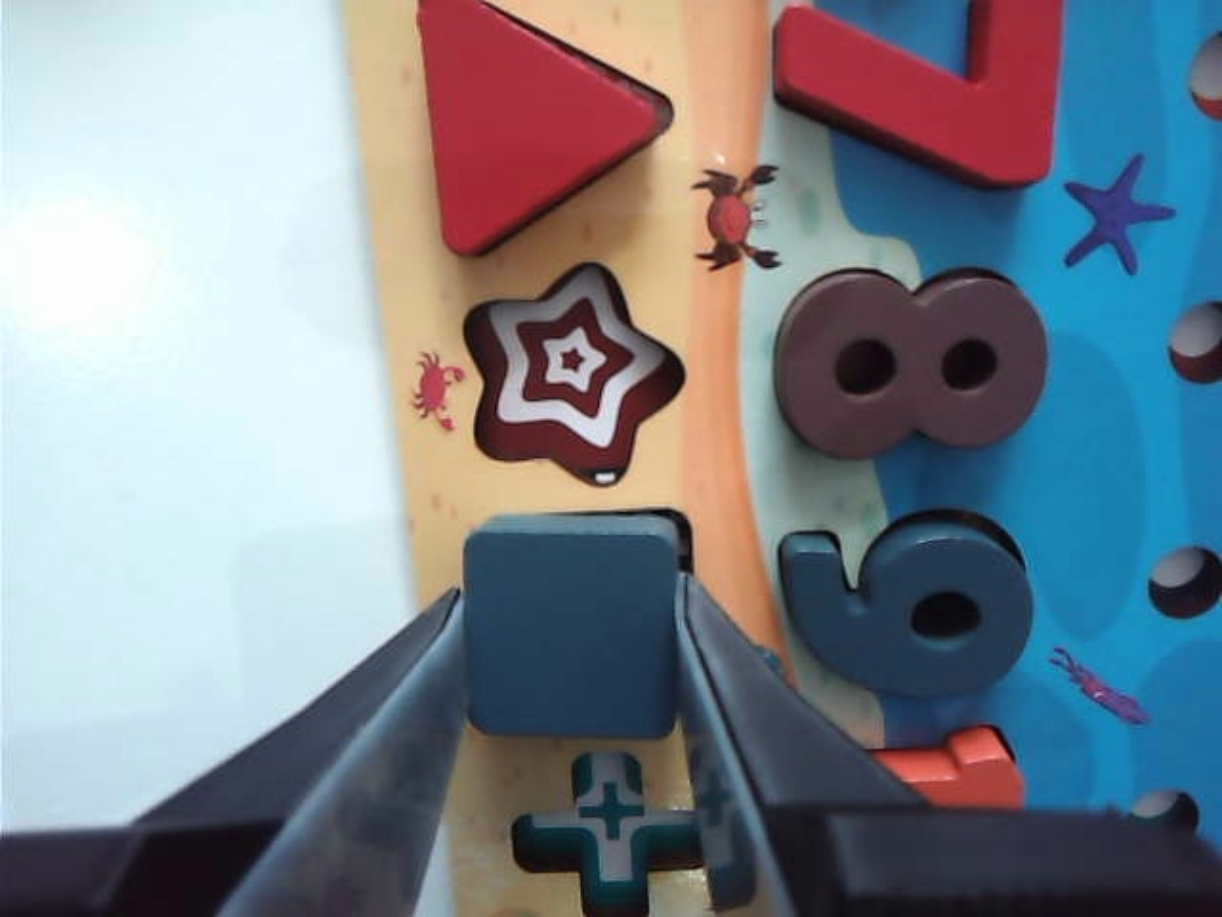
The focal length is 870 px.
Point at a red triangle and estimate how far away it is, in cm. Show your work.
Position in the image: (531, 119)
Edges: (432, 129), (667, 103)
Apparent size = √((667 - 432)² + (129 - 103)²) = 236 px
Physical size ≈ 3.5 cm
Depth = focal length · physical size / apparent size = 870 · 3.5 / 236 = 12.9 cm
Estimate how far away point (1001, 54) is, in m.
0.12
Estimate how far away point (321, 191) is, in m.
0.14
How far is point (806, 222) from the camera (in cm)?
13.2
